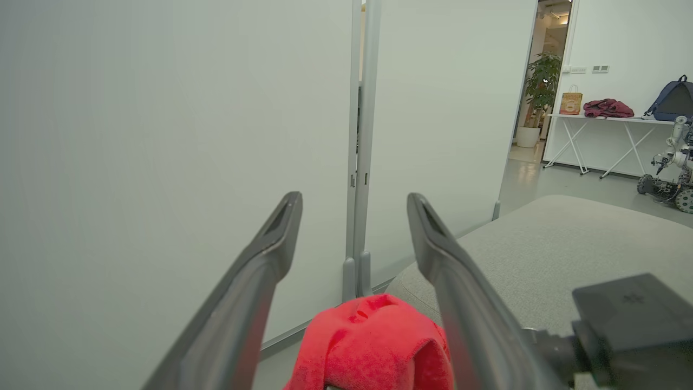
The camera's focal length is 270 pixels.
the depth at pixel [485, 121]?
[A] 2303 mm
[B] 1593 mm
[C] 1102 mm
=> C
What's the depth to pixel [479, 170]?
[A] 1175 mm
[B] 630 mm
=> A
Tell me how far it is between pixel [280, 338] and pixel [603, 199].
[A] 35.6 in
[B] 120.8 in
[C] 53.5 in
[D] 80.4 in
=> B
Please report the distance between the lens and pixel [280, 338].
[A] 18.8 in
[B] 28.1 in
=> B
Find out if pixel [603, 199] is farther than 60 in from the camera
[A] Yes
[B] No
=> A
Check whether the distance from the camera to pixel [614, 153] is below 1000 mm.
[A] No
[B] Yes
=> A
